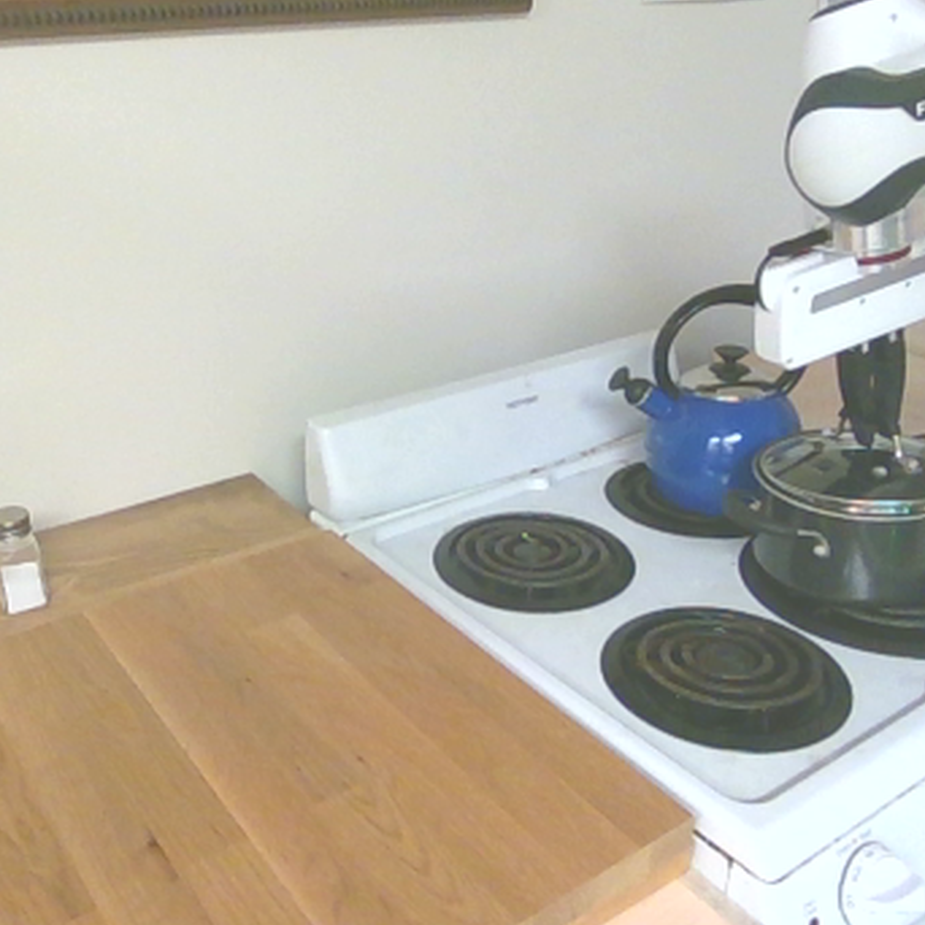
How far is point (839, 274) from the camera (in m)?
0.815
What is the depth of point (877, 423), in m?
0.881
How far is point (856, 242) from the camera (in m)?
0.799
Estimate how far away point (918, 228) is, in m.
0.795
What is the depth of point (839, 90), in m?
0.666
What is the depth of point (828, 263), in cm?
81.2
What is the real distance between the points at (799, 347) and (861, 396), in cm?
9.2
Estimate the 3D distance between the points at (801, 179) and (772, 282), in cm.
12.9
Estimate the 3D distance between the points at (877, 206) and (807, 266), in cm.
14.5
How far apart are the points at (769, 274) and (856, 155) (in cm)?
16.0
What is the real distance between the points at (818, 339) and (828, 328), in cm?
1.2
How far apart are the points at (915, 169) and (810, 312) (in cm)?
19.3
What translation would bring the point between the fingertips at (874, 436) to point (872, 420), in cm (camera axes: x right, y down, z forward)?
-1.3, -1.3, -2.1
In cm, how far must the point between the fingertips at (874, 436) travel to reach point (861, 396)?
4.9
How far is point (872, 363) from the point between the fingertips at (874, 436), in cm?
7.3
